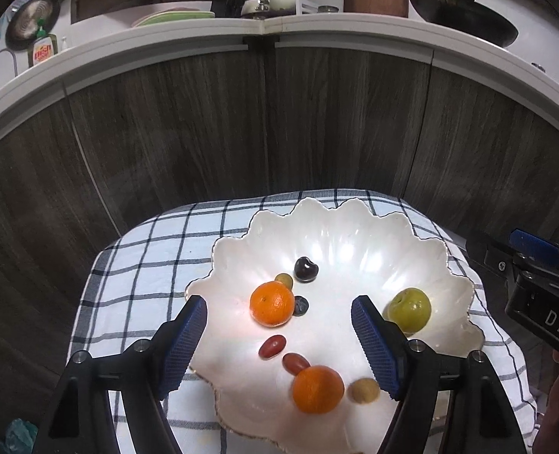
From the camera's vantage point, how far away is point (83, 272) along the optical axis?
0.343 m

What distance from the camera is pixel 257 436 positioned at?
0.360 ft

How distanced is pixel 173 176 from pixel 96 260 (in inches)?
9.15

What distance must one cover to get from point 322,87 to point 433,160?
26.8 centimetres

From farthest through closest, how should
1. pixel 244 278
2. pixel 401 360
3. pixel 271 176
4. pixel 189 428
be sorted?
pixel 271 176, pixel 244 278, pixel 189 428, pixel 401 360

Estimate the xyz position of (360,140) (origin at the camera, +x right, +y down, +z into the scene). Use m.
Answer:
(0.167, -0.180, 0.446)

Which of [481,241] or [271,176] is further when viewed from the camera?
[271,176]

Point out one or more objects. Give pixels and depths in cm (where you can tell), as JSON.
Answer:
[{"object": "blueberry", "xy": [301, 305], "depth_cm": 23.6}, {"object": "dark cherry", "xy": [305, 269], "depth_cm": 26.4}, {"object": "green plum", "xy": [409, 308], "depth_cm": 19.3}, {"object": "white counter", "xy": [320, 26]}, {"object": "blue-and-white checked cloth", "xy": [147, 252], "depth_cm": 31.7}, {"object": "white scalloped bowl", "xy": [415, 252], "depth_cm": 24.8}]

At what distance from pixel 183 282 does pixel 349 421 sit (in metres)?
0.248

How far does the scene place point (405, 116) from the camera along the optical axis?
0.354 m

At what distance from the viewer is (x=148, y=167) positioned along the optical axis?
1.291 feet

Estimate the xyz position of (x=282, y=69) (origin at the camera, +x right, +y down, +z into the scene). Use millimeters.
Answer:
(9, -364, 460)

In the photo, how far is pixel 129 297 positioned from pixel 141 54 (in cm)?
38.9

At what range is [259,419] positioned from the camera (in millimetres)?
136

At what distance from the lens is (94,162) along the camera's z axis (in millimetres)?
298

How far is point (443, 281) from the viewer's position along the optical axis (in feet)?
0.696

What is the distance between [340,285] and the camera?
0.879 feet

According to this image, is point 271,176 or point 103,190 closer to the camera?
point 103,190
